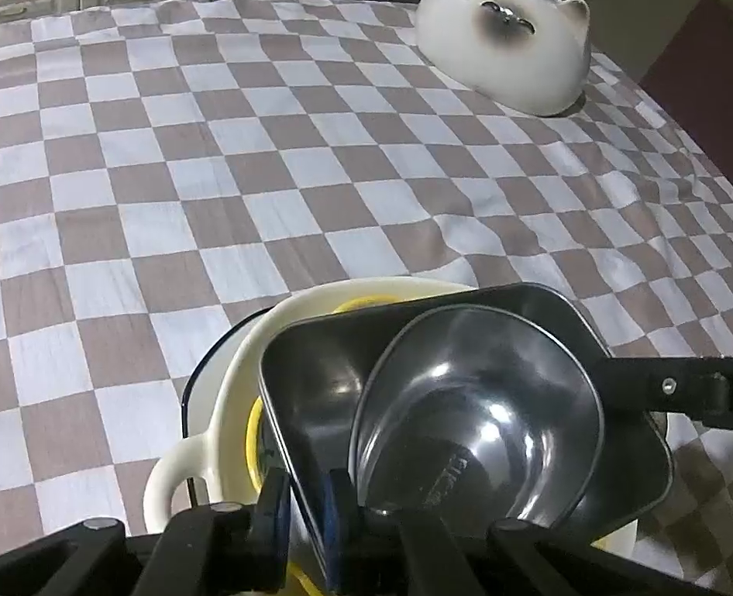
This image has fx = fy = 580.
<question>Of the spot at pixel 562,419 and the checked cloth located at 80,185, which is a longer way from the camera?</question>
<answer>checked cloth located at 80,185</answer>
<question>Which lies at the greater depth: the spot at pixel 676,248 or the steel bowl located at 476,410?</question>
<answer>spot at pixel 676,248</answer>
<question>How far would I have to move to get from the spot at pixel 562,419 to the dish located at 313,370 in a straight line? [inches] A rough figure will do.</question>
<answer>4</answer>
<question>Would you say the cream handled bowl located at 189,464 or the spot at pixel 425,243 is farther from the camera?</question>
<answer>spot at pixel 425,243</answer>
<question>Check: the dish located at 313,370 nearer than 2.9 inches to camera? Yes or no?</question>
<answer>no</answer>
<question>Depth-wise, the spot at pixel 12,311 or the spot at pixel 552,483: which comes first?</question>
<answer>spot at pixel 552,483</answer>
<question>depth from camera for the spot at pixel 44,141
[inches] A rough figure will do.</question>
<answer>13</answer>
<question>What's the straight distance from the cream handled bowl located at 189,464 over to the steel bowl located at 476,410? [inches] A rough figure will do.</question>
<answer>4</answer>
